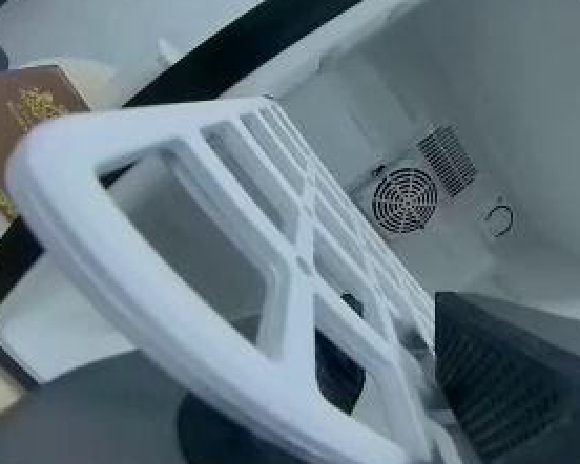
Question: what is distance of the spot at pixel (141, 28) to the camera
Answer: Maybe 867 mm.

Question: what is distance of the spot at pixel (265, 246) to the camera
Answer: Maybe 73 mm.

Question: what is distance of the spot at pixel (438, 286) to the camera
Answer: Maybe 395 mm.

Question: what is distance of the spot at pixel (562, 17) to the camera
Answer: Maybe 114 mm.

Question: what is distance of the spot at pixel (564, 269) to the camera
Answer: Maybe 291 mm.

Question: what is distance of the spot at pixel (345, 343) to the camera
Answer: Maybe 81 mm.

